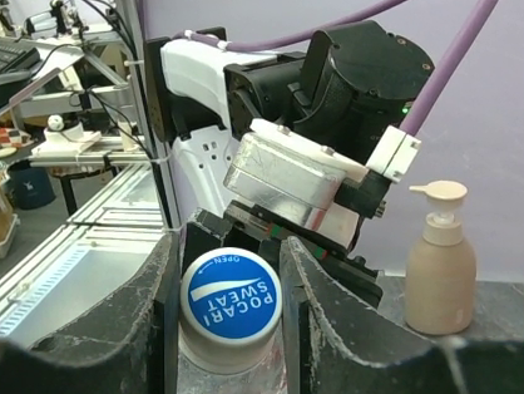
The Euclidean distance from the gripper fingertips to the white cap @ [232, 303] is 0.02 metres.
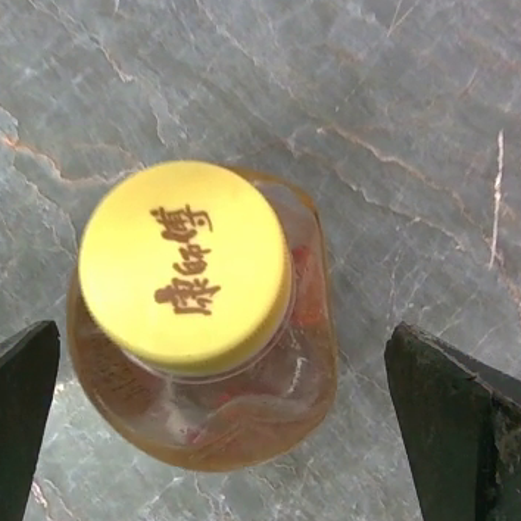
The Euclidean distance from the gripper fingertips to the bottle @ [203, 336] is 0.07 metres.
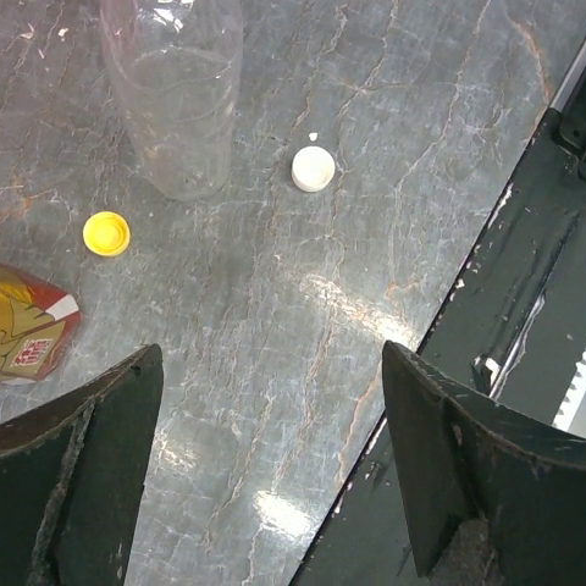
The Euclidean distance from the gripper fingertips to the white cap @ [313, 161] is 0.23 metres.
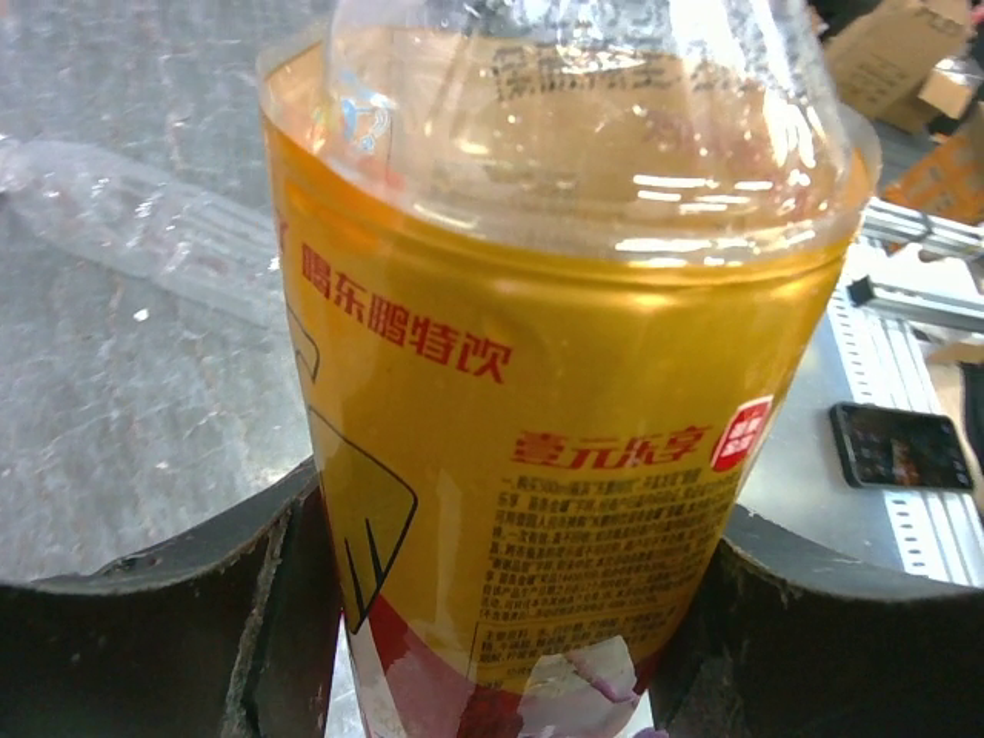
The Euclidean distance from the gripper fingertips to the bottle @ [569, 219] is 0.10 metres.
